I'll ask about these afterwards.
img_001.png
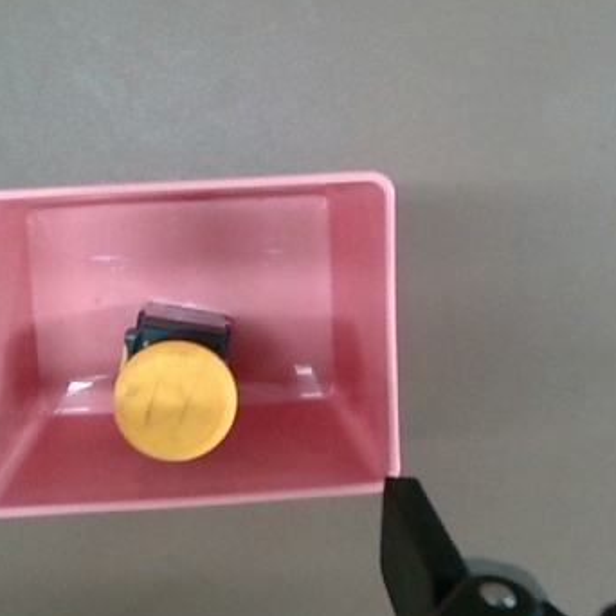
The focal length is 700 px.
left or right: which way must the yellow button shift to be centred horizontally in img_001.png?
Right
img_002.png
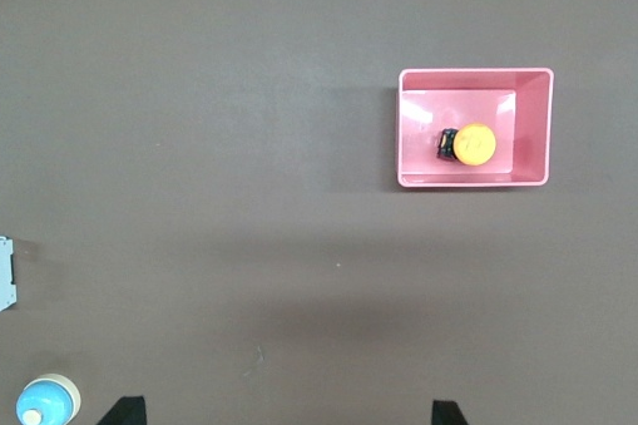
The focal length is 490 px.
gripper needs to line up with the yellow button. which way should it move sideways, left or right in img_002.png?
Right
